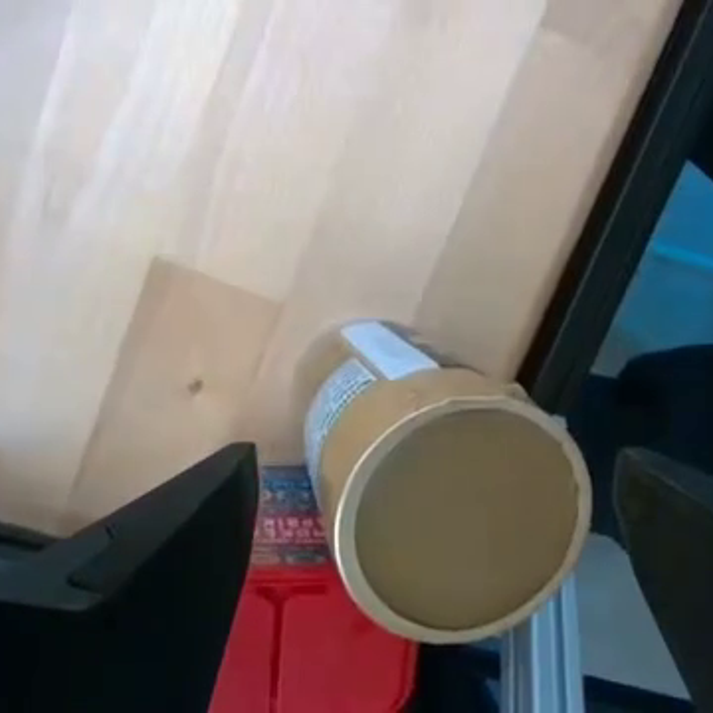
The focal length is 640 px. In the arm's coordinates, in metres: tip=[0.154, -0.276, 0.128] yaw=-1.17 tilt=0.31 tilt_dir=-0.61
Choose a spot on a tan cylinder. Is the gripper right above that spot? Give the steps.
Tan cylinder: pixel (446, 466)
Where the gripper would land: (382, 435)
Offset right in the picture ≈ 0.014 m
Offset up in the picture ≈ -0.008 m
Picture right, in the arm's axes = (cos(yaw), sin(yaw)) = (cos(-1.17), sin(-1.17)) = (0.390, -0.921)
Picture up, in the arm's axes = (-sin(yaw), cos(yaw)) = (0.921, 0.390)
Move = offset right · picture right + offset up · picture up = 0.014 · (0.390, -0.921) + (-0.008) · (0.921, 0.390) = (-0.002, -0.016) m
Target = tip + move = (0.154, -0.276) + (-0.002, -0.016) = (0.152, -0.292) m
Distance to move = √((-0.002)² + (-0.016)²) = 0.016 m
Lined up (within 0.02 m)? 0.016 < 0.02, so yes
